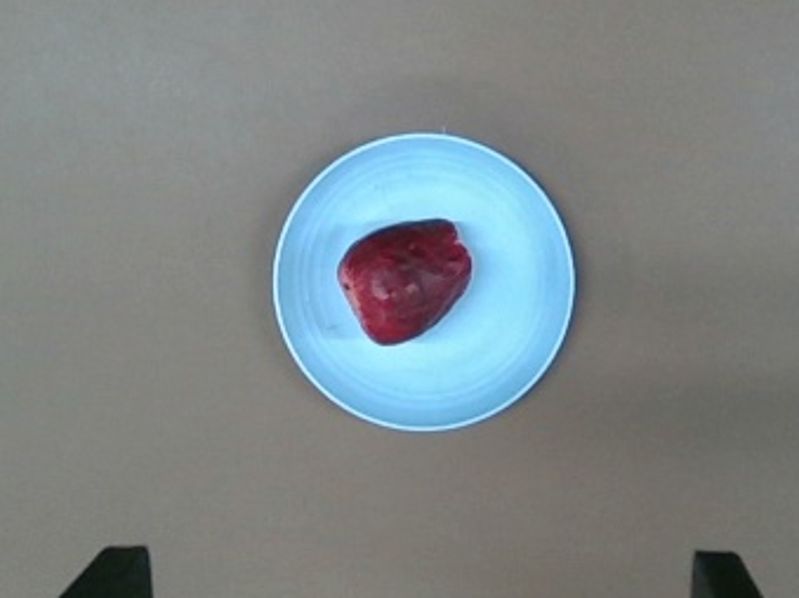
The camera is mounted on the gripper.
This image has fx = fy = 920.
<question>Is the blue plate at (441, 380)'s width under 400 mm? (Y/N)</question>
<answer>Y</answer>
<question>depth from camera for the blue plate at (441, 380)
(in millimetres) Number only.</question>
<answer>626</answer>
